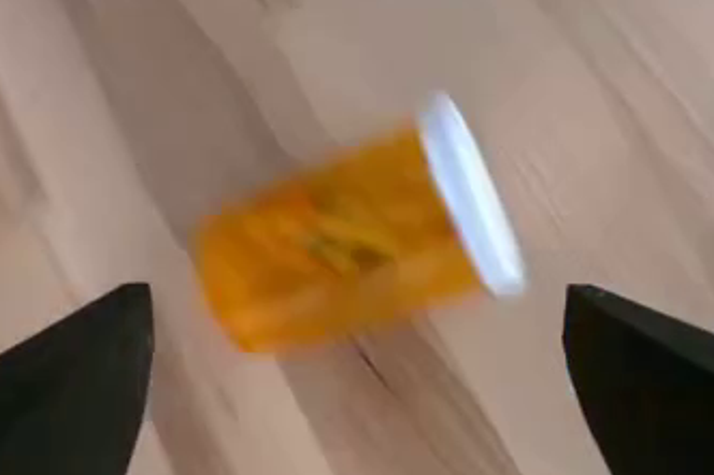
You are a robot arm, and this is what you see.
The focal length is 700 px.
[INFO] the white cap lateral side vs the fingertips: right
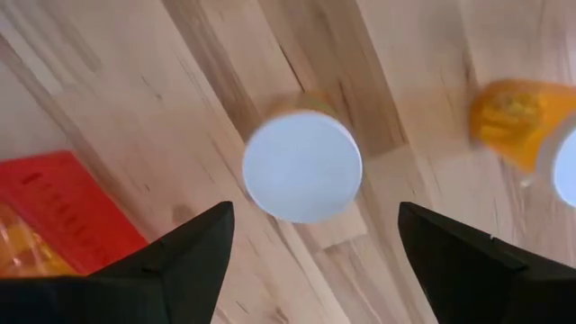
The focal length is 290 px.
[INFO] the orange pill bottle @ (523, 113) lateral side vs the fingertips: right
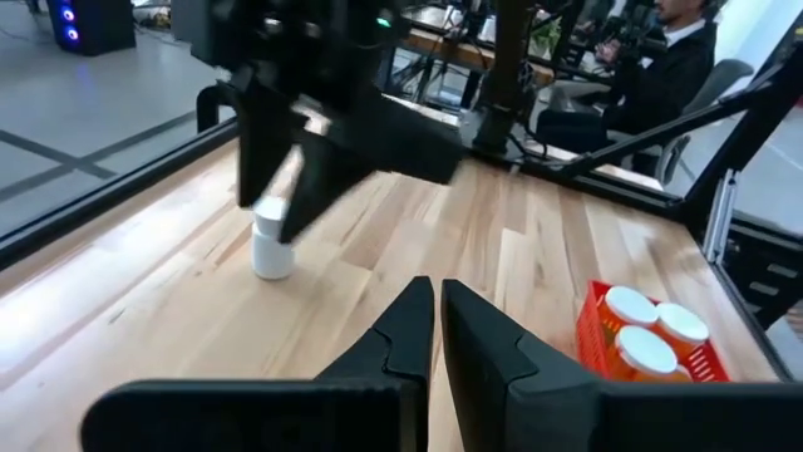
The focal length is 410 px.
[INFO] the basket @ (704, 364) lateral side vs the fingertips: right
